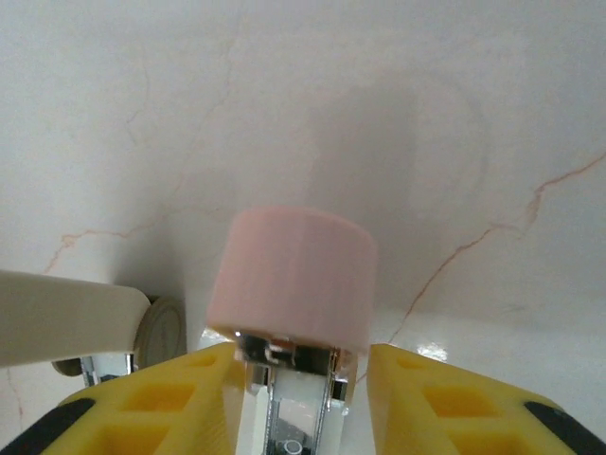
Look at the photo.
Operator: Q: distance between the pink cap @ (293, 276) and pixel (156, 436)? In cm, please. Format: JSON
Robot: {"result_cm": 3}
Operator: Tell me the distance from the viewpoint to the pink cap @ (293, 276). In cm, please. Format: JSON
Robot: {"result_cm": 7}
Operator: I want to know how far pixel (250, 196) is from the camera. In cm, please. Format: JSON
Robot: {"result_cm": 11}
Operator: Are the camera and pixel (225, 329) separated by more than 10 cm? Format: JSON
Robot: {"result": false}
